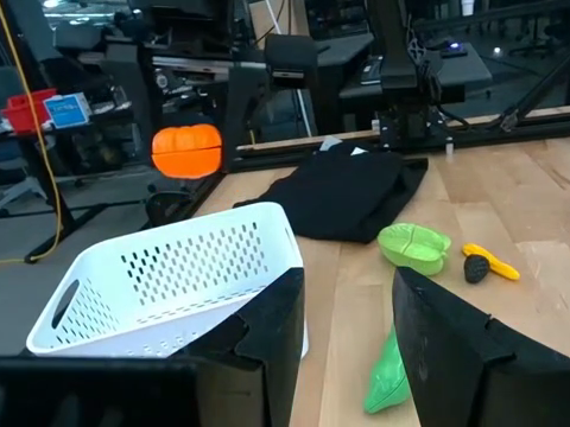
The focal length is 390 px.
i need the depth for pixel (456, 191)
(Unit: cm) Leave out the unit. 51.2
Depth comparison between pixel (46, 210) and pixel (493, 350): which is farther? pixel (46, 210)
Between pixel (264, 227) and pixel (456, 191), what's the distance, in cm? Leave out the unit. 28.5
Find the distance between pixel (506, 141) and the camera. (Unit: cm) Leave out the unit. 62.6
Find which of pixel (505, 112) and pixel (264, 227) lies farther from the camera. pixel (505, 112)
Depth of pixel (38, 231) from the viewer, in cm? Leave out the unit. 293.0
